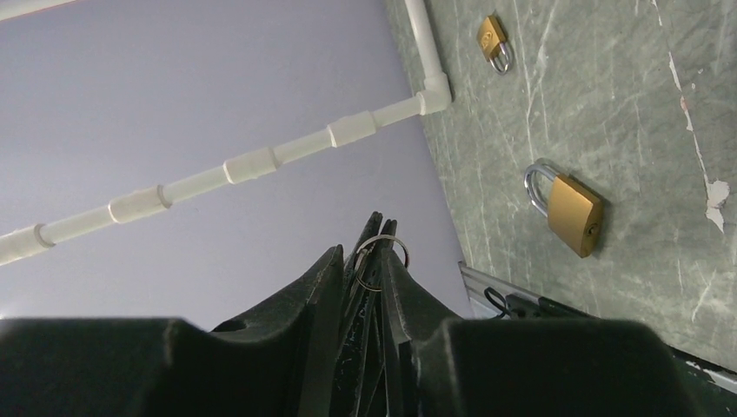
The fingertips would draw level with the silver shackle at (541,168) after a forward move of 19.2cm.
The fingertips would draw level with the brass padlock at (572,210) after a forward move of 13.6cm.
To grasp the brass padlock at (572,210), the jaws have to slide right.
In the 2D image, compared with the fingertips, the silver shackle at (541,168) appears higher.
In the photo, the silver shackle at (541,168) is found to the right of the gripper.
